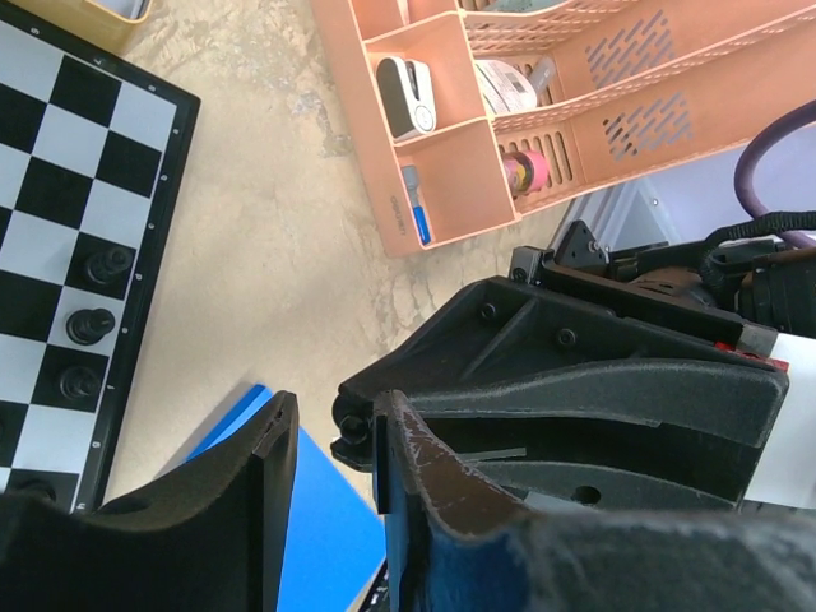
The board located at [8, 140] lies ahead of the gripper tips, along the gripper axis, by 17.3 cm.
Right now, the black pawn located at [91, 324] is 20.0 cm from the gripper tips.
The arm's lateral step to align the jaws with the board is 18.0 cm left.
